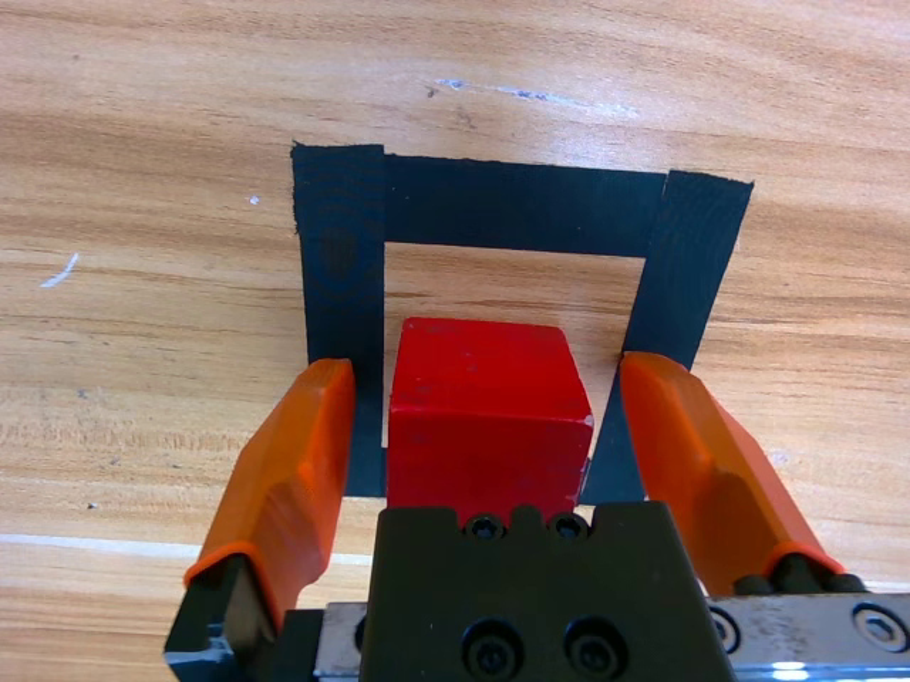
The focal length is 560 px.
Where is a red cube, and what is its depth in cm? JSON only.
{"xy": [491, 422], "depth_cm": 10.8}
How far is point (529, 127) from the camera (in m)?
0.119
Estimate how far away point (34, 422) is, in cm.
15.9
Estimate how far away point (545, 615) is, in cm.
6.6
